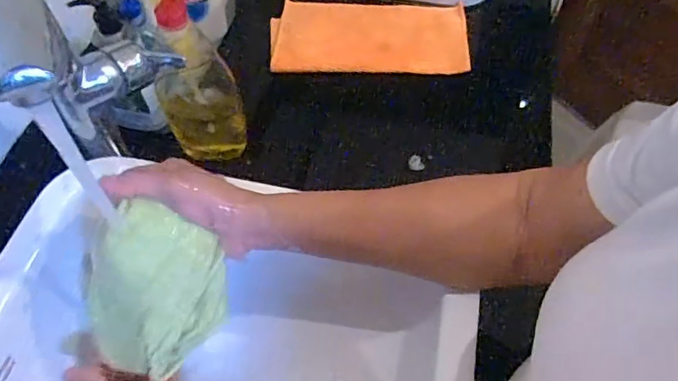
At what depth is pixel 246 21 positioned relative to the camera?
84.0cm

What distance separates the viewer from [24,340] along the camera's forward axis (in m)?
0.432

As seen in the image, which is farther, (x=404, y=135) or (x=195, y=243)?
(x=404, y=135)

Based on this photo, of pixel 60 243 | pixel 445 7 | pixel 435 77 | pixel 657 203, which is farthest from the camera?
pixel 445 7

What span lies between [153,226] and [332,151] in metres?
0.472

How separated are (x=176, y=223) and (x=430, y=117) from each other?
50.0 centimetres

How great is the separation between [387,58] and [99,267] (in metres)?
0.515

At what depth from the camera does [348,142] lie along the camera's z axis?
82.5cm

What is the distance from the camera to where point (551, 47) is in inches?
27.78

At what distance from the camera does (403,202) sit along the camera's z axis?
0.409 metres

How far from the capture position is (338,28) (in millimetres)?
791

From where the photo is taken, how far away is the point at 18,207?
54.2 cm

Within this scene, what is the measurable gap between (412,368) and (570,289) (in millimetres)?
197

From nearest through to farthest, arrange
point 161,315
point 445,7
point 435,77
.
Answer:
point 161,315 < point 435,77 < point 445,7

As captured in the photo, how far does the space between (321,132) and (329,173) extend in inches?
2.94

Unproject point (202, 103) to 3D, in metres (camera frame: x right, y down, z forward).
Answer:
(-0.153, -0.099, 0.588)

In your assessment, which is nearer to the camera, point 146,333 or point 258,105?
point 146,333

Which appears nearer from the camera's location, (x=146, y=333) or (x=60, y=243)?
(x=146, y=333)

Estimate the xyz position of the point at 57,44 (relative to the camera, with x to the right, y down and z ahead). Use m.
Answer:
(-0.229, -0.120, 0.426)

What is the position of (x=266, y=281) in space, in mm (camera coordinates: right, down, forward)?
(-74, 93, 533)

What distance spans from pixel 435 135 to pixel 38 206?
55.8 centimetres

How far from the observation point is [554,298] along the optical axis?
305 millimetres

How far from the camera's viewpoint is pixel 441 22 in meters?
0.816
